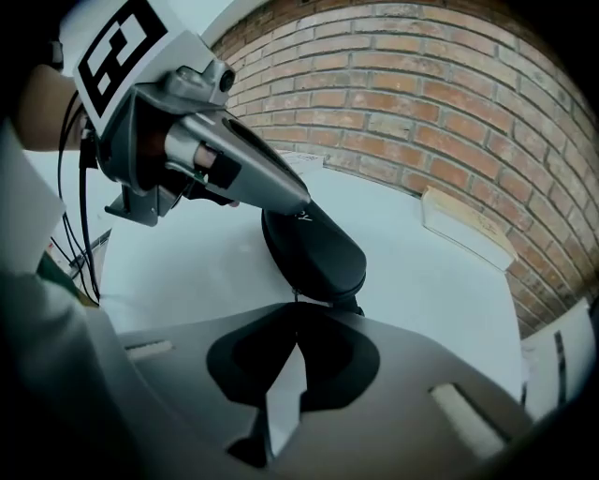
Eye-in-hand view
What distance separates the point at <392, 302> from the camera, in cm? 11.9 cm
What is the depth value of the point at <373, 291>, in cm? 13.1 cm
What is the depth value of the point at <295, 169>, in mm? 359 mm
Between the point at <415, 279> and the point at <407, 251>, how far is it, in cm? 4.7 cm
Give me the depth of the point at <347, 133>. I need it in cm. 34.2 cm
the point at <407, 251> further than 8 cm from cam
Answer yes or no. yes
